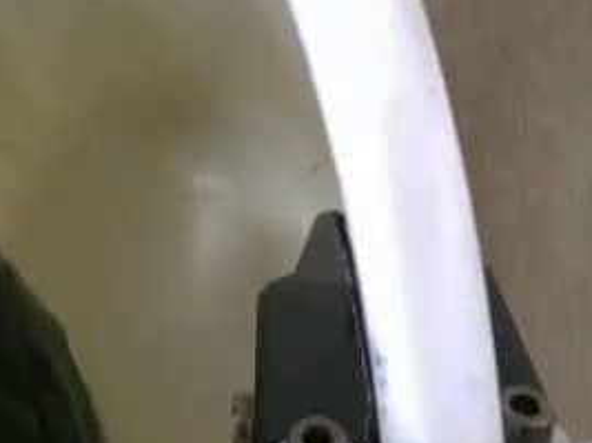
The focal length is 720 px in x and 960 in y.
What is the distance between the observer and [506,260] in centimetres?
39.4

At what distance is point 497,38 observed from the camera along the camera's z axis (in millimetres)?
403

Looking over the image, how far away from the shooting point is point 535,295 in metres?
0.390

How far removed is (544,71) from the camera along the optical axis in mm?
398

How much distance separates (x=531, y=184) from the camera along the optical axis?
395 millimetres

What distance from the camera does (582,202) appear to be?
39.1 cm
